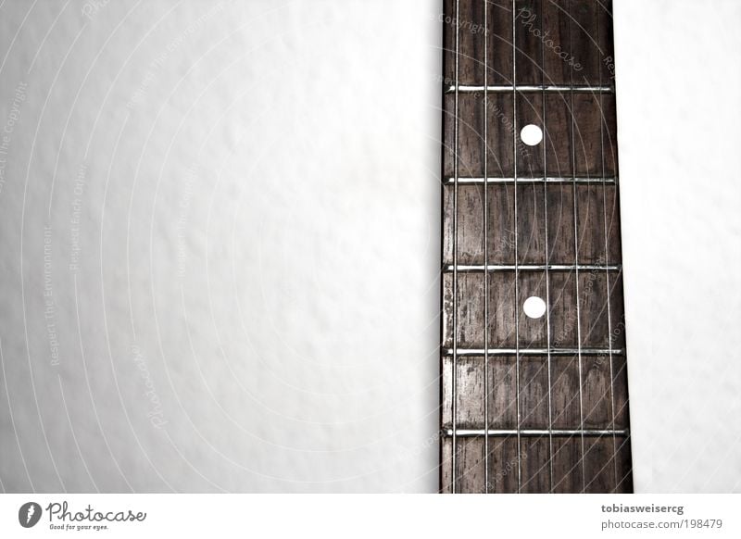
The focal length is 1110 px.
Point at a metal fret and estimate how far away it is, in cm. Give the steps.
Pixel: (533, 432)
Edge pixels: (443, 432), (628, 432)
Size in the image = 628 - 443 = 185 px
Real size: about 5.1 cm
Depth = focal length * real size / size in the image = 1110 * 5.1 / 185 = 30.6 cm
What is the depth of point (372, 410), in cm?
32.2
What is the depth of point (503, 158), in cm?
31.8
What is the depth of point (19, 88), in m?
0.35
